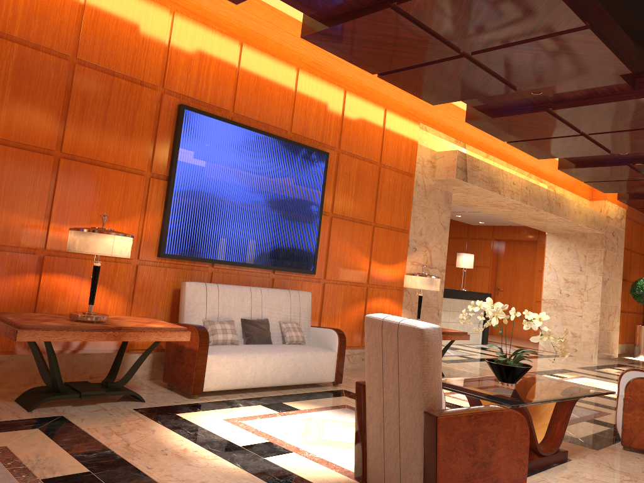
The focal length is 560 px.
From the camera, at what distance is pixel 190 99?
540cm

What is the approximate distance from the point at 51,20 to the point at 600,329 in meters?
12.0

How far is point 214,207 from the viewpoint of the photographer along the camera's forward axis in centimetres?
551

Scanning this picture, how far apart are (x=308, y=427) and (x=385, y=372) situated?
5.16 feet

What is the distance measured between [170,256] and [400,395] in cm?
308

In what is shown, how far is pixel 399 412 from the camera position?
8.93 feet

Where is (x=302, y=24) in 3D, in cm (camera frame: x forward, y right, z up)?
(515, -18, 180)

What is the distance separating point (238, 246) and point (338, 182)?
1.69 m

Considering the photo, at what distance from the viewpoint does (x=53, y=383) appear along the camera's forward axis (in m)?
3.90

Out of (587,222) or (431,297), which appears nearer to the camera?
(431,297)

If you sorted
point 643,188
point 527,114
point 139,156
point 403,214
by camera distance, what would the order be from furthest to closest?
1. point 643,188
2. point 403,214
3. point 527,114
4. point 139,156

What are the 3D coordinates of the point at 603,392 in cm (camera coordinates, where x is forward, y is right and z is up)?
(423, 214, -131)

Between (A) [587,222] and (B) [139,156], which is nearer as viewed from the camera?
(B) [139,156]

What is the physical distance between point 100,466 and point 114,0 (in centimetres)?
377

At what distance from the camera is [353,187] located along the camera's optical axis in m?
7.02

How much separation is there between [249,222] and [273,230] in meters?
0.34

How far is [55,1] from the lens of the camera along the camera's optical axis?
450 centimetres

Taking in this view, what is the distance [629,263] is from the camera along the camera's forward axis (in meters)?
14.5

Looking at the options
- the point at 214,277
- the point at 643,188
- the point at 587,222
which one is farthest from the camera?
the point at 587,222

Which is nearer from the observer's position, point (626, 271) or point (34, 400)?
point (34, 400)

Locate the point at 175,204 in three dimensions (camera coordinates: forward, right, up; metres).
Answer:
(5.21, -1.37, 0.14)

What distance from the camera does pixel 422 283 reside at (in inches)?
269

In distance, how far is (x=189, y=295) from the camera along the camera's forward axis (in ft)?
16.7
